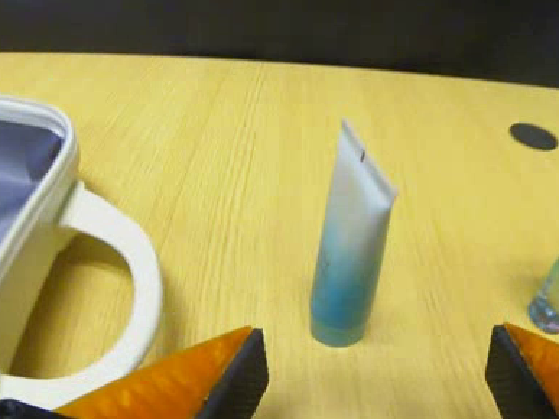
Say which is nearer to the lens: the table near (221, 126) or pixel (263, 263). pixel (263, 263)
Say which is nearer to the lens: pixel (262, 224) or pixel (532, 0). pixel (262, 224)
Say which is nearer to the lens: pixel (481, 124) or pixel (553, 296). pixel (553, 296)
